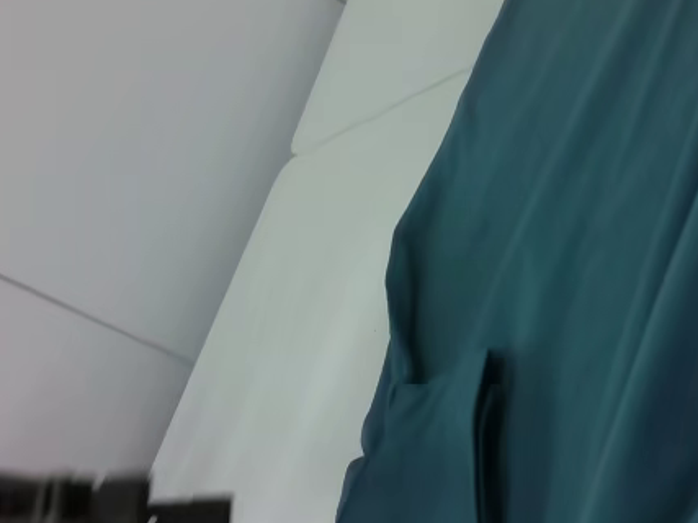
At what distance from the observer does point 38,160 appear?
0.883 m

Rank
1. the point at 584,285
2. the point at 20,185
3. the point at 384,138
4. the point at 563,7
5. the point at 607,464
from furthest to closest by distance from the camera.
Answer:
the point at 20,185 → the point at 384,138 → the point at 563,7 → the point at 584,285 → the point at 607,464

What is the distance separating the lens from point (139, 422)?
0.912 metres

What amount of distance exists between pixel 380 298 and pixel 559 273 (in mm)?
193

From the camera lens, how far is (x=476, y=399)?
0.422m

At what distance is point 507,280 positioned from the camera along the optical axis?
47.6 centimetres

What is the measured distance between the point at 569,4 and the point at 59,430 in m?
0.582

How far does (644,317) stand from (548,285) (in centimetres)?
7.5

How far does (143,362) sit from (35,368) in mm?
94

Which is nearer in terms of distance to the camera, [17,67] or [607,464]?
[607,464]

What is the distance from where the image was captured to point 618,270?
41.0cm

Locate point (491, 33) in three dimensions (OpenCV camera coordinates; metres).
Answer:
(0.089, -0.143, 0.619)

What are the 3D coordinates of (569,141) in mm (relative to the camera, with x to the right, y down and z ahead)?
(108, -59, 484)

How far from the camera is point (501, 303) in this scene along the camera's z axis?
47.1 cm

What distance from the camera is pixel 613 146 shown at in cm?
45.3

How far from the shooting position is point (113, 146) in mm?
910

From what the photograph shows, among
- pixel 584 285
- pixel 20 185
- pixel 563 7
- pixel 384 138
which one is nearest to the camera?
pixel 584 285

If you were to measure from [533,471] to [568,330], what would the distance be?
0.062 m

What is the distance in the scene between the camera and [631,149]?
44.0 cm

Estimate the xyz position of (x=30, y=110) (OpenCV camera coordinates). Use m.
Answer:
(-0.281, -0.133, 0.881)

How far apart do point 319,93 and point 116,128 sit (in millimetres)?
190

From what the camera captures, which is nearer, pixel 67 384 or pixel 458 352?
pixel 458 352

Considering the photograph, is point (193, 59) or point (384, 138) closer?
point (384, 138)
